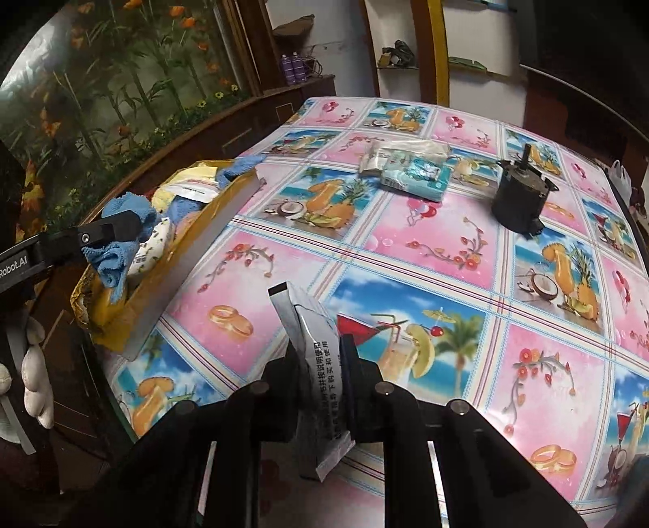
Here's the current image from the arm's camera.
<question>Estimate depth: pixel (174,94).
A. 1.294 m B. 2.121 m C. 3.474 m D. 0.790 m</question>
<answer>D</answer>
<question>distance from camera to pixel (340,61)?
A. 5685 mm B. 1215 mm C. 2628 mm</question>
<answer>B</answer>
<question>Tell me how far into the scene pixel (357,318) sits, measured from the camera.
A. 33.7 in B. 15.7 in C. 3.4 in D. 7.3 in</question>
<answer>D</answer>
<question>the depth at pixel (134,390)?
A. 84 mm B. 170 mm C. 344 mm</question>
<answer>B</answer>
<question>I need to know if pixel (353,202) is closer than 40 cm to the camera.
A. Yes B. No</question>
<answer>A</answer>
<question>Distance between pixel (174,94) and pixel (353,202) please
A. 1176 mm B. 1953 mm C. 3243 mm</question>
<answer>A</answer>
